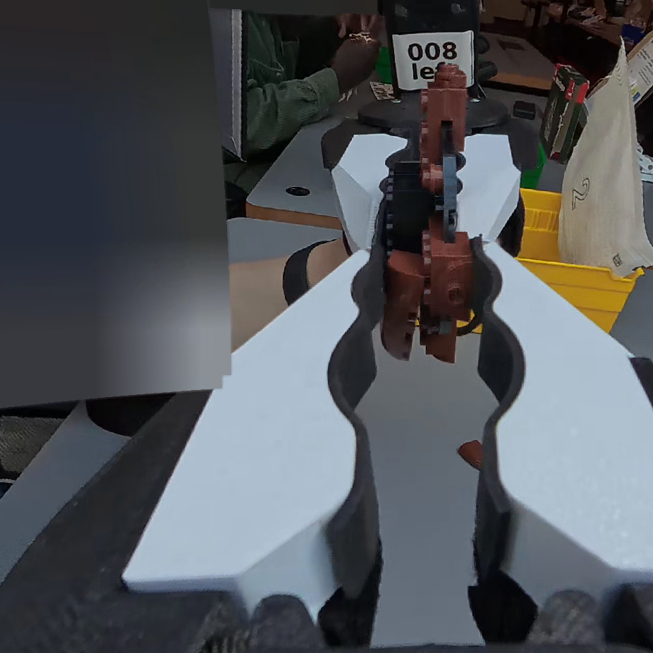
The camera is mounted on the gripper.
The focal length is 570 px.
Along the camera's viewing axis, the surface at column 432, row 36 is 25.8 centimeters out.
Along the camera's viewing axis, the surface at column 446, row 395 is 51.8 centimeters out.
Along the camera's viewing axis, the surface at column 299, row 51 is 141.2 centimeters out.
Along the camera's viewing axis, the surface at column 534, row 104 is 163.4 centimeters out.
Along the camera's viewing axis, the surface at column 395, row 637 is 34.1 centimeters out.
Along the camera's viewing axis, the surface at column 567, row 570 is 6.3 centimeters out.
